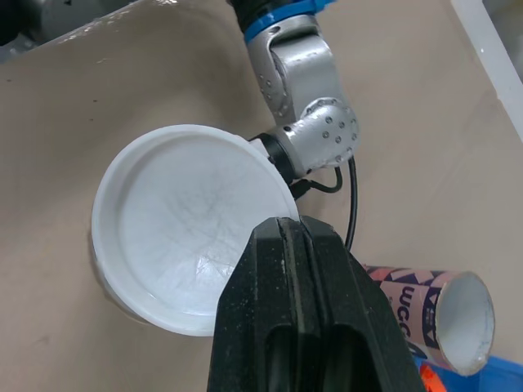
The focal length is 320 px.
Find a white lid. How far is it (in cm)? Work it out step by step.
Location: (184, 195)
Opposite edges: (122, 301), (243, 140)
Apparent size = sqrt((243 - 122)^2 + (301 - 140)^2) = 201 px
Actual size ≈ 6.5 cm
Distance from the camera = focal length * actual size / apparent size = 320 * 6.5 / 201 = 10.3 cm
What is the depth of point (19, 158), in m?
0.22
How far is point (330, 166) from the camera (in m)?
0.25
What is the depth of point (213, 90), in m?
0.29
